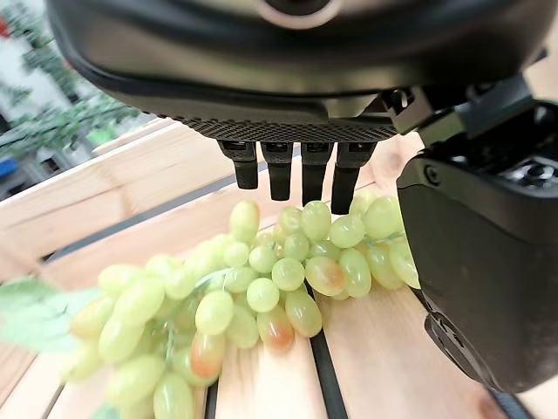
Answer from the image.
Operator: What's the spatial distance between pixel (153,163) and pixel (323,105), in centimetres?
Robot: approximately 23.6 cm
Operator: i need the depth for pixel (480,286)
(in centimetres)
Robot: approximately 6.5 cm
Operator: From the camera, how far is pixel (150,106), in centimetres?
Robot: approximately 6.5 cm
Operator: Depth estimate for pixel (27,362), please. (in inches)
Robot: approximately 8.3 in
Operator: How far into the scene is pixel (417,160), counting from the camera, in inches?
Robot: approximately 2.6 in
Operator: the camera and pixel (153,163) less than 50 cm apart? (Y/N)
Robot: Y
